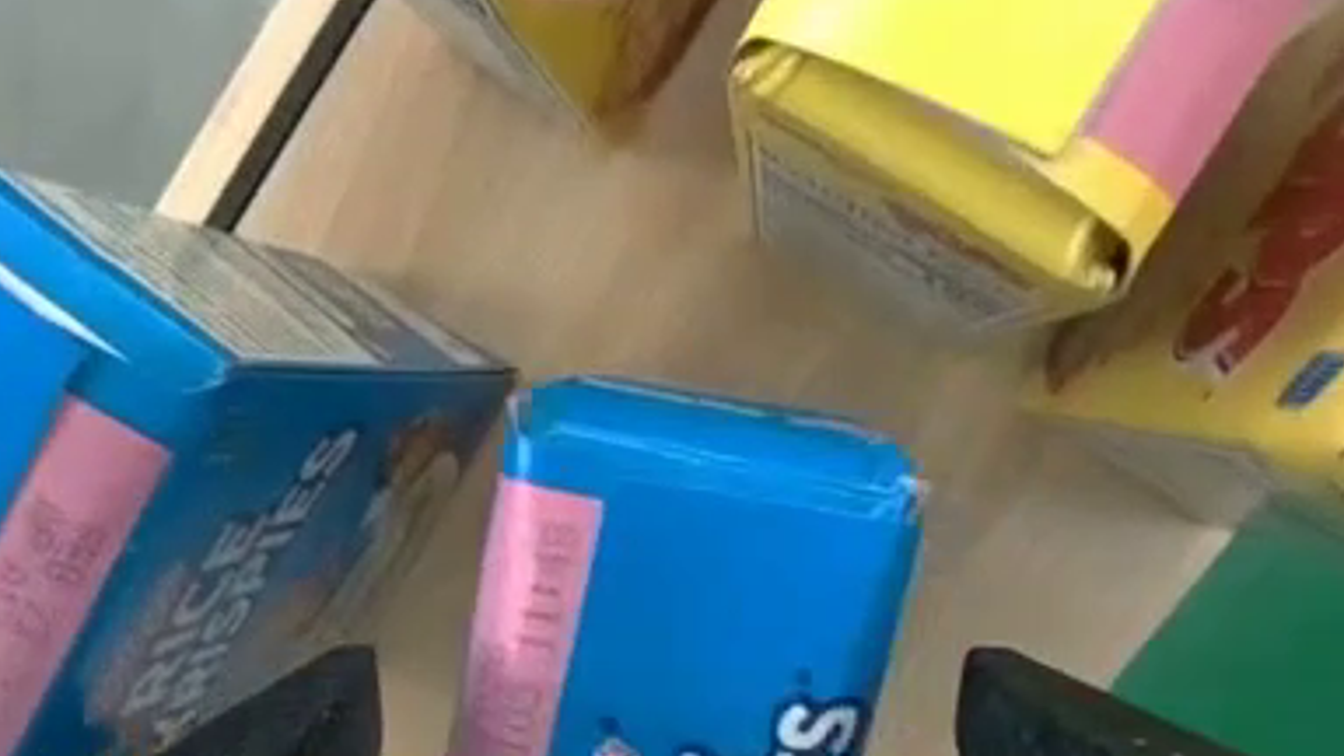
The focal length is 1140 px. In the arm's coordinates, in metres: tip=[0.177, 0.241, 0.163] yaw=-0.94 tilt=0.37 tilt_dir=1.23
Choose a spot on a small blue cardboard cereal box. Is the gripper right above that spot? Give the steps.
Small blue cardboard cereal box: at (705, 519)
Spot straight below the gripper: (674, 694)
Offset right in the image: about 0.002 m
Offset up in the image: about 0.017 m
Image right, in the arm's axes = (cos(yaw), sin(yaw)) = (cos(-0.94), sin(-0.94)) = (0.590, -0.808)
Image up, in the arm's axes = (-sin(yaw), cos(yaw)) = (0.808, 0.590)
Move = offset right * image right + offset up * image up = 0.002 * (0.590, -0.808) + 0.017 * (0.808, 0.590) = (0.015, 0.008) m
New position = tip + move = (0.177, 0.241) + (0.015, 0.008) = (0.192, 0.249) m
Distance to move = sqrt(0.015^2 + 0.008^2) = 0.017 m
Lined up (within 0.02 m)? 0.017 < 0.02, so yes
